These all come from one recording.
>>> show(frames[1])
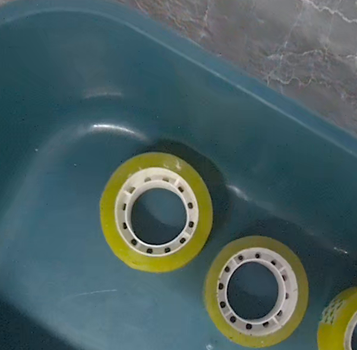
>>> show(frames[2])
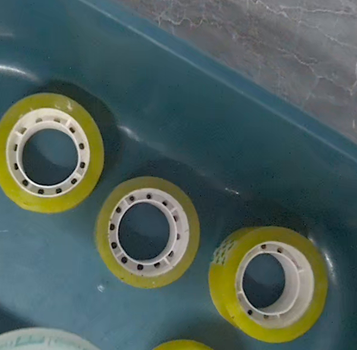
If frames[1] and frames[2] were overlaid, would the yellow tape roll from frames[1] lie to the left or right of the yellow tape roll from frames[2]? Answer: right
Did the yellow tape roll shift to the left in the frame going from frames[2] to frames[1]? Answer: no
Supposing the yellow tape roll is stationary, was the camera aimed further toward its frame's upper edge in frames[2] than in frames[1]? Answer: no
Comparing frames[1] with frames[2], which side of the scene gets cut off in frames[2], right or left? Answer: left
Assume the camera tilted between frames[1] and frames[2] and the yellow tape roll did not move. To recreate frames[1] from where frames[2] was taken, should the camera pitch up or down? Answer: up
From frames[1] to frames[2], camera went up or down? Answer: down
